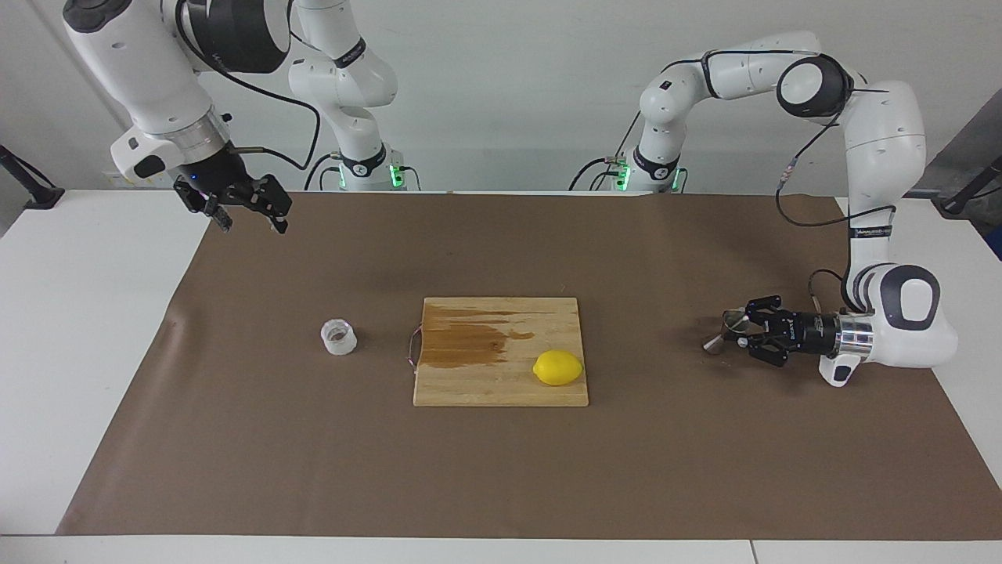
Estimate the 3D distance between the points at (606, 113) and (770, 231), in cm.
82.6
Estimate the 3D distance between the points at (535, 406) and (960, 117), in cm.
210.8
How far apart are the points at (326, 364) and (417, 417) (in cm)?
22.0
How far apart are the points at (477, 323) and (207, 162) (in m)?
0.558
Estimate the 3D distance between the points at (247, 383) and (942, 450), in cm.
130.5
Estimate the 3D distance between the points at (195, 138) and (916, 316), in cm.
108.6
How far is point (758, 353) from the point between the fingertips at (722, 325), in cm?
7.9
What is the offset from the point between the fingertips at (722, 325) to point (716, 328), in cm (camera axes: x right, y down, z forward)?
3.3, 1.6, 10.0
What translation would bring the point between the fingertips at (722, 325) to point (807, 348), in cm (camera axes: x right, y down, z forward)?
12.2, 3.5, -6.0
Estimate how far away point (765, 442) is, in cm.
87.7
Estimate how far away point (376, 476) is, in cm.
83.3
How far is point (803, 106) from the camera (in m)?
0.864
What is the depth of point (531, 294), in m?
1.070
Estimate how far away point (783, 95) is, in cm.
89.8
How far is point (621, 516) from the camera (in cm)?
80.1
